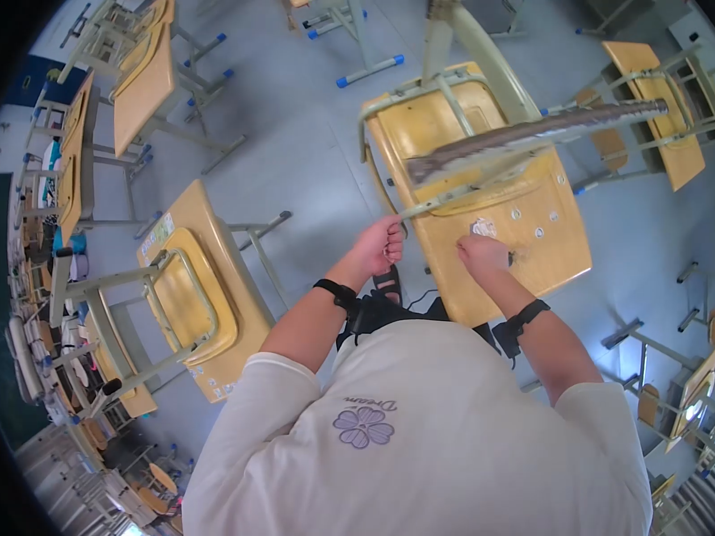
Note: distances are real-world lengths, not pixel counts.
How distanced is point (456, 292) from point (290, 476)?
51.6cm

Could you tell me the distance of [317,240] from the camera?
53.65 inches

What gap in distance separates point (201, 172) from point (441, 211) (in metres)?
1.588

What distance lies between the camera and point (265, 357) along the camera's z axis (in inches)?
12.89

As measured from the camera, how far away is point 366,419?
0.207 metres

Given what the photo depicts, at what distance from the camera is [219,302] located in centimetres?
63.9

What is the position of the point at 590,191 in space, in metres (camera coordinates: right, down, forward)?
(1.354, -0.463, 1.139)

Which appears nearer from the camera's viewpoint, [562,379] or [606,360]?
[562,379]

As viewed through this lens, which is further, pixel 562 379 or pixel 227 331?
pixel 227 331

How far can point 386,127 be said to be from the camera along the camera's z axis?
0.547 meters

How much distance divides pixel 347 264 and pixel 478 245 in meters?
0.243

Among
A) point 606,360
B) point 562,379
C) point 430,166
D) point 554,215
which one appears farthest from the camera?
point 606,360

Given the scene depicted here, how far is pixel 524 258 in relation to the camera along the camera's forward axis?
0.534m

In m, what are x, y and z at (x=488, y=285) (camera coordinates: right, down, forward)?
(0.233, 0.031, 0.453)

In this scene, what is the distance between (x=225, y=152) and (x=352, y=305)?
4.991 ft

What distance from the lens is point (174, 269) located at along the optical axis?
0.659m

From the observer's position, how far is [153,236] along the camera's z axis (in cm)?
70.1

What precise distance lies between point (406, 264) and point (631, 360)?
196.9 centimetres

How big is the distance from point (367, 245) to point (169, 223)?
0.631 meters

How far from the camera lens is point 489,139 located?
0.157 metres

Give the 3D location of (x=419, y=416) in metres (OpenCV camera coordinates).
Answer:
(0.050, 0.129, 0.209)

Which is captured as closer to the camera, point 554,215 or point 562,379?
point 562,379

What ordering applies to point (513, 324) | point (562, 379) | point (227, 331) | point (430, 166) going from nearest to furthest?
point (430, 166) < point (562, 379) < point (513, 324) < point (227, 331)
